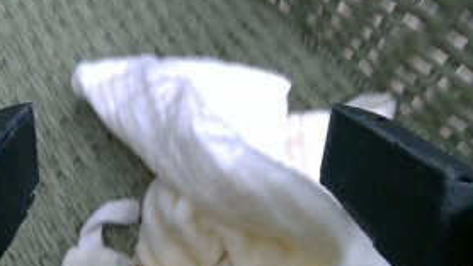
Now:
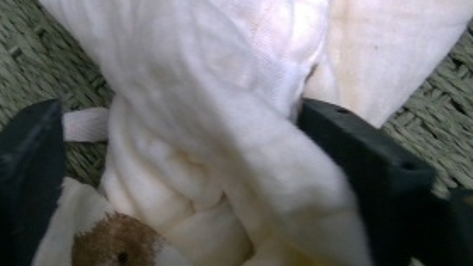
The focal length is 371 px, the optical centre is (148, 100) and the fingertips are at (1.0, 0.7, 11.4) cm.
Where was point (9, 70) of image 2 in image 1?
[70, 171]
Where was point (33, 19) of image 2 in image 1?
[90, 136]
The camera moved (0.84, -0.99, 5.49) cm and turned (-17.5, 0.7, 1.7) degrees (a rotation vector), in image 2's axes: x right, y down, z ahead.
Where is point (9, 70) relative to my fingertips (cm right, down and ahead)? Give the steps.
In image 1: (70, 171)
Lens distortion: small
With the camera's turn undone = (70, 171) rotated by (17.5, -0.7, -1.7) degrees = (67, 59)
Shift in x = 67 - 9 = 58 px
Pixels from centre = 67 - 148 = -81 px
Depth = (focal length * move right - pixels from centre * move ahead) / shift = (371 * 0.84 - (-81) * 5.49) / 58 = (311.64 - (-444.69)) / 58 = 756.33 / 58 = 13.0 cm
Right of the camera = (x - centre x) * depth / focal length = (9 - 148) * 13.0 / 371 = -4.9 cm
Down from the camera = (y - centre y) * depth / focal length = (70 - 100) * 13.0 / 371 = -1.1 cm
From the fingertips = (right, down, depth) - fingertips = (-4.9, -1.1, 13.0) - (1.0, 0.7, 11.4) = (-5.9, -1.8, 1.6) cm
Between the fingers? no
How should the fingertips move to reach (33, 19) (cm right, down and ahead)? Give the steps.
In image 1: (90, 136)
Lens distortion: small
With the camera's turn undone = (90, 136) rotated by (17.5, -0.7, -1.7) degrees = (84, 23)
Shift in x = 84 - 33 = 51 px
Pixels from centre = 84 - 148 = -64 px
Depth = (focal length * move right - pixels from centre * move ahead) / shift = (371 * 0.84 - (-64) * 5.49) / 51 = (311.64 - (-351.36)) / 51 = 663 / 51 = 13.0 cm
Right of the camera = (x - centre x) * depth / focal length = (33 - 148) * 13.0 / 371 = -4.0 cm
Down from the camera = (y - centre y) * depth / focal length = (19 - 100) * 13.0 / 371 = -2.8 cm
From the fingertips = (right, down, depth) - fingertips = (-4.0, -2.8, 13.0) - (1.0, 0.7, 11.4) = (-5.0, -3.5, 1.6) cm
Between the fingers? no
